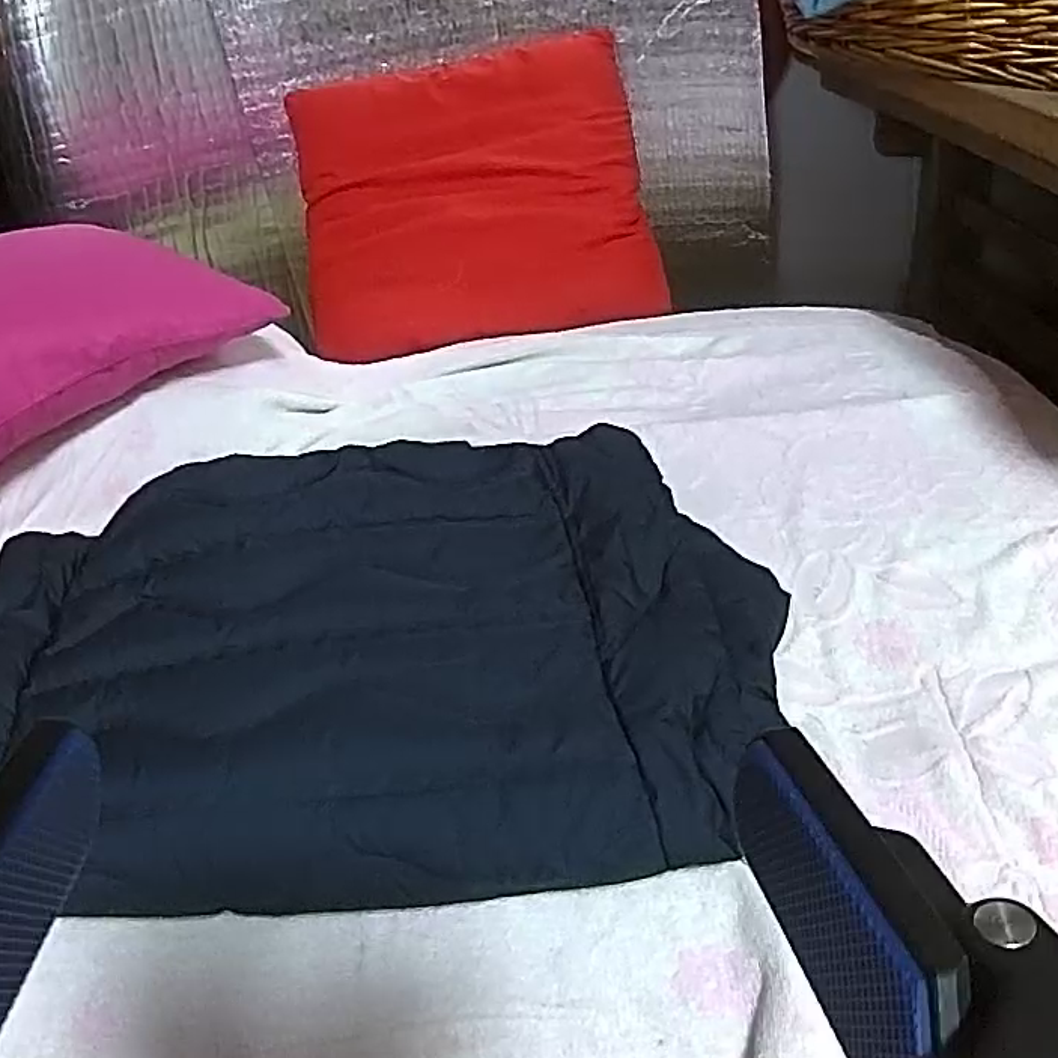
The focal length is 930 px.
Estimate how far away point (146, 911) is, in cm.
41.3
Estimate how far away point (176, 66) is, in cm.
111.7
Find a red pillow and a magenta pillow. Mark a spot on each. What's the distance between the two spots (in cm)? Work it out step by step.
Red pillow: at (471, 191), depth ≈ 104.0 cm
Magenta pillow: at (12, 334), depth ≈ 75.6 cm
Offset in the image plane ≈ 46.7 cm
Depth offset = 104.0 - 75.6 = 28.4 cm
Total distance = sqrt(offset in the image plane^2 + depth offset^2) = sqrt(46.7^2 + 28.4^2) = 54.7 cm
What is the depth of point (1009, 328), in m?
1.021
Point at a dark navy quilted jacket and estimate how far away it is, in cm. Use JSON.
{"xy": [405, 674], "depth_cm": 46.1}
